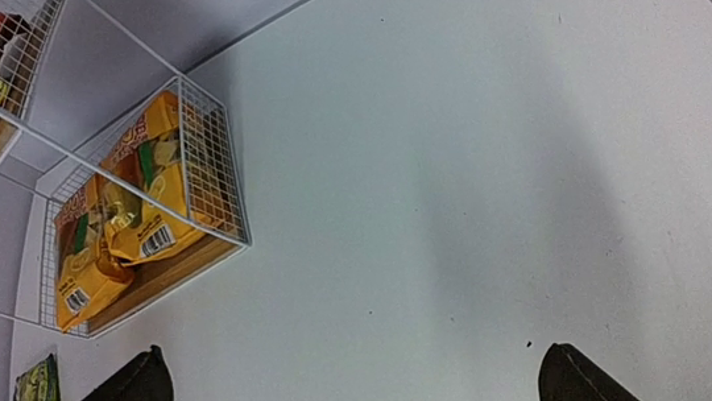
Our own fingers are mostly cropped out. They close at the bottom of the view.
### From fingertips to the yellow-orange bags near column 120, row 210, what's the distance?
16.6 in

